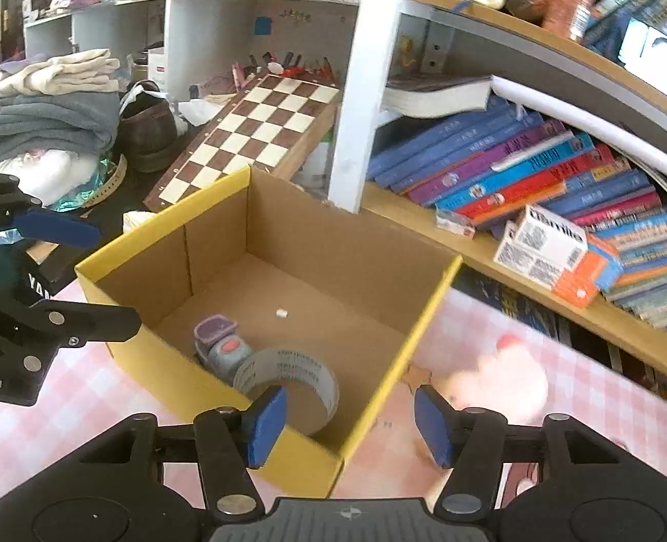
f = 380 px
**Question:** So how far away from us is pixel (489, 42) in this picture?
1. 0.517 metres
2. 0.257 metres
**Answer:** 1. 0.517 metres

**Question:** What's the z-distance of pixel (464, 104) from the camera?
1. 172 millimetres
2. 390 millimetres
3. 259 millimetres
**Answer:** 2. 390 millimetres

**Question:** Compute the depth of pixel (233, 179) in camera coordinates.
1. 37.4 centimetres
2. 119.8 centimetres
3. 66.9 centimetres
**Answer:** 1. 37.4 centimetres

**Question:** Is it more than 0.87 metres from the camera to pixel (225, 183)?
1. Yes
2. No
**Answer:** 2. No

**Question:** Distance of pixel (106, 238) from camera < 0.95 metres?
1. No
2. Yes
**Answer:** 2. Yes

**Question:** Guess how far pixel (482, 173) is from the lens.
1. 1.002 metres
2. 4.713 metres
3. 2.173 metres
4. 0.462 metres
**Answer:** 4. 0.462 metres

